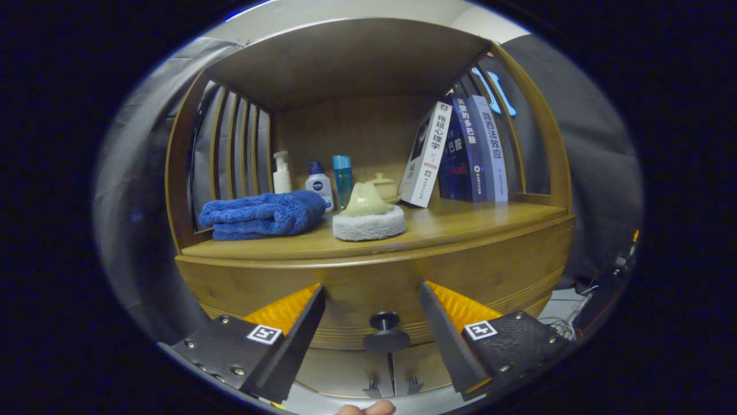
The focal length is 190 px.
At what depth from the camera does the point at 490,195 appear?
0.996 feet

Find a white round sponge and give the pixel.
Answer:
[368,225]

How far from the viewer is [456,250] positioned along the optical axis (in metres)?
0.139

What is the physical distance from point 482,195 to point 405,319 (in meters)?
0.289

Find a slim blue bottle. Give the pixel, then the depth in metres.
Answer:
[342,178], 0.402 metres

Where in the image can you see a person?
(365,408)

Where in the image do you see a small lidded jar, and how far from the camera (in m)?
(384, 185), 0.382 m

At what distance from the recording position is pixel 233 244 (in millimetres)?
186

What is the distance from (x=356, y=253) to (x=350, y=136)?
42.6 cm

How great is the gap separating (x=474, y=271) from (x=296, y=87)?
0.530 meters

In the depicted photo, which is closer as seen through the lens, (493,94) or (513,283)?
(513,283)

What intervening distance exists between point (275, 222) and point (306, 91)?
0.408 m

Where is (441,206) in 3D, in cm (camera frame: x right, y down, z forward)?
(12.1, -1.7, 31.8)

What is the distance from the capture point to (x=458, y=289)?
143 mm

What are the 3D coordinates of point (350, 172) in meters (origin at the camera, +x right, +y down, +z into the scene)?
(-0.050, -0.109, 0.407)

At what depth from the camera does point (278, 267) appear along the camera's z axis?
5.46 inches

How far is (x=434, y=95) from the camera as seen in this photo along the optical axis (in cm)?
44.2

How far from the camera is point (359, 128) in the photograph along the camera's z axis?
1.523 feet

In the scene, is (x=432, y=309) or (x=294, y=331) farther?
(x=432, y=309)

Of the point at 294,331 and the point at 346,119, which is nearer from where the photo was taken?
the point at 294,331

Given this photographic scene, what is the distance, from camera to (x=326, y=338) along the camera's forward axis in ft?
0.473

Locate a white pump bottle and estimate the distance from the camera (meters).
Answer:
(281, 173), 0.405 meters
